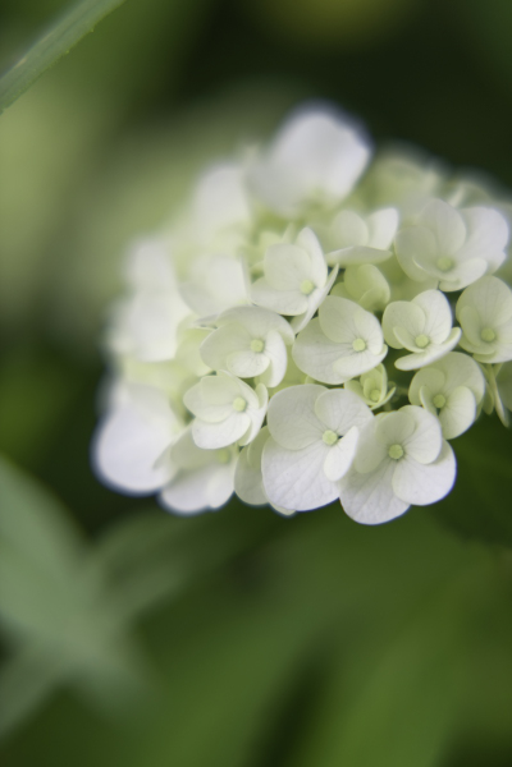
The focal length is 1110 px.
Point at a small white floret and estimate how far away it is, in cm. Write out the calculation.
Pixel: (310, 444)
Edge pixels: (286, 508), (333, 389)
Size in pixels = sqrt((333 - 286)**2 + (508 - 389)**2) = 128 px
True size ~ 2.5 cm
Depth = focal length * true size / size in pixels = 1110 * 2.5 / 128 = 21.7 cm
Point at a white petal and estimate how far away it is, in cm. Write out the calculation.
Pixel: (132, 450)
Edge pixels: (119, 407), (145, 492)
Size in pixels = sqrt((145 - 119)**2 + (492 - 407)**2) = 89 px
True size ~ 2.0 cm
Depth = focal length * true size / size in pixels = 1110 * 2.0 / 89 = 24.9 cm
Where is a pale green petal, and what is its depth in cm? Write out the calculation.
Pixel: (297, 476)
Edge pixels: (264, 451), (332, 501)
Size in pixels = sqrt((332 - 264)**2 + (501 - 451)**2) = 84 px
True size ~ 1.6 cm
Depth = focal length * true size / size in pixels = 1110 * 1.6 / 84 = 21.1 cm
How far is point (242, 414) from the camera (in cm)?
22.1
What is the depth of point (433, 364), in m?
0.214
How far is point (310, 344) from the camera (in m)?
0.216
